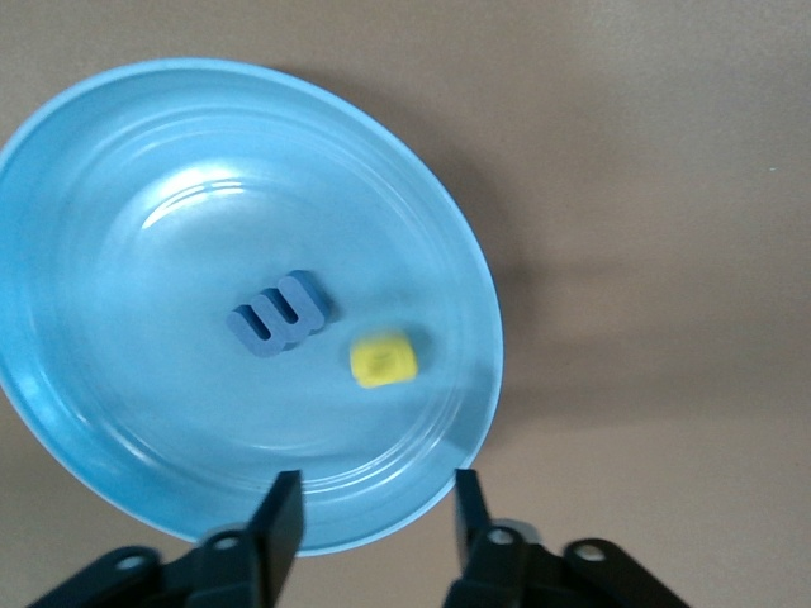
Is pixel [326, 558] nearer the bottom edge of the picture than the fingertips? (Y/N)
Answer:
Y.
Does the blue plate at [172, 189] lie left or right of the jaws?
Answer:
Left.
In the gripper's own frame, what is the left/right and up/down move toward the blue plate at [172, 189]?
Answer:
7.7 centimetres left and 10.5 centimetres up.
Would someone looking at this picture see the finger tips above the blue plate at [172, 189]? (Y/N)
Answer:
N.
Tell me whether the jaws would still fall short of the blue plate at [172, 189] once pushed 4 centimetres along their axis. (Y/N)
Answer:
N.
